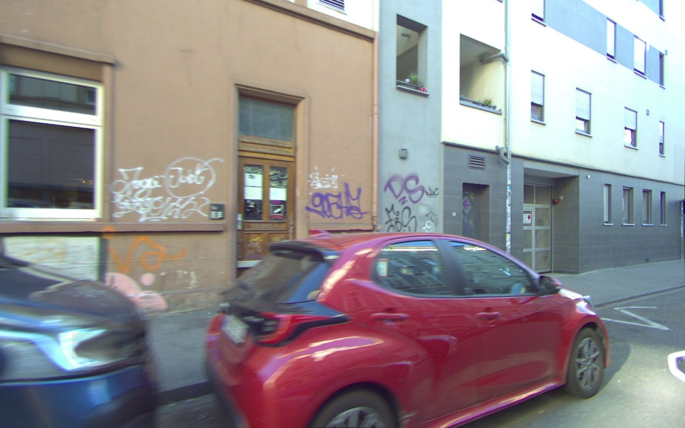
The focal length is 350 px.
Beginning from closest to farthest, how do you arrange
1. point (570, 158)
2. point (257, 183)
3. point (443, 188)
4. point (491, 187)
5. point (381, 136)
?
1. point (257, 183)
2. point (381, 136)
3. point (443, 188)
4. point (491, 187)
5. point (570, 158)

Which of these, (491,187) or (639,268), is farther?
(639,268)

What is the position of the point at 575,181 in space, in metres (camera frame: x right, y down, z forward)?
(7.57, -1.10, 11.53)

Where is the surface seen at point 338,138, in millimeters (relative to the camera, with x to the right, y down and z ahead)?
(-137, -1444, 6794)

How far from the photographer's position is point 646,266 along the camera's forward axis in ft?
39.9

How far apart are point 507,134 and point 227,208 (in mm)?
7782

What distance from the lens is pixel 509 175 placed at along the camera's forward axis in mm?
9658

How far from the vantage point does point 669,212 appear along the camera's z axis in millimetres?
15722

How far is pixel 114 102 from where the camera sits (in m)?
4.93

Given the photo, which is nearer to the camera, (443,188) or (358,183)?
(358,183)

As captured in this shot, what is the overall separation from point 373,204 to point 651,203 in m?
14.3

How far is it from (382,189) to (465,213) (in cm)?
291

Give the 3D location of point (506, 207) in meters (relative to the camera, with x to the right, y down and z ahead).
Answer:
(4.25, -0.24, 9.27)

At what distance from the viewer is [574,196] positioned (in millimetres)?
11498

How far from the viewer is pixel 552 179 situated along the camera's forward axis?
12.1 m

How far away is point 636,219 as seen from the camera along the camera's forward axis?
13.9 m

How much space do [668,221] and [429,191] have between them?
14.5m

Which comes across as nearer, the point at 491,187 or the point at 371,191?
the point at 371,191

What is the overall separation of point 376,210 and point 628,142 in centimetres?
1260

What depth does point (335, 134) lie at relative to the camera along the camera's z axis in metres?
6.78

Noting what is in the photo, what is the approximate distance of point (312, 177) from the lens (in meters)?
6.50

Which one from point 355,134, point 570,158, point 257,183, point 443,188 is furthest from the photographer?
point 570,158

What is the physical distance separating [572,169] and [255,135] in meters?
10.4
